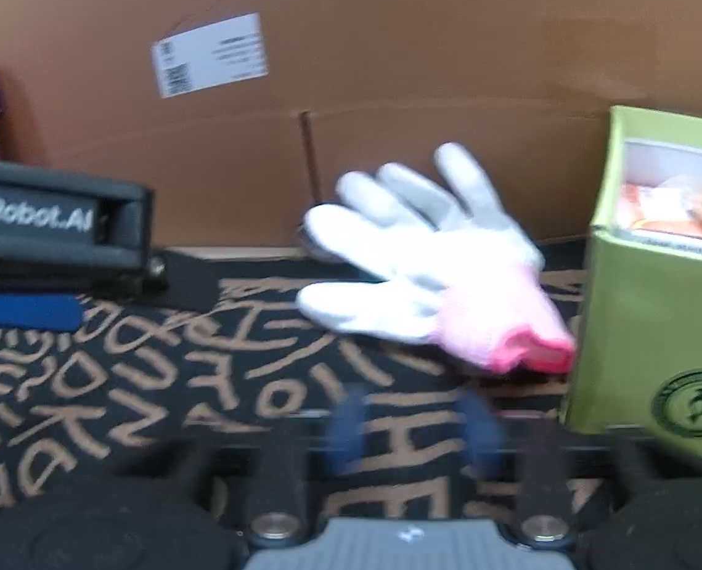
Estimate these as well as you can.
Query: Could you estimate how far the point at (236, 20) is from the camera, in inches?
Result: 8.5 inches
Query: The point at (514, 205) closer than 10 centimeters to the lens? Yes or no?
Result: no
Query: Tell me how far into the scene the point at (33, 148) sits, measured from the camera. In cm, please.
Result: 26.8 centimeters
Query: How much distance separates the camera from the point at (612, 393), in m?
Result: 0.114 meters
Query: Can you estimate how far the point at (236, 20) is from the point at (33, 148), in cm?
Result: 18.4 centimeters
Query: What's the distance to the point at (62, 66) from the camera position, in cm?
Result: 23.4 centimeters
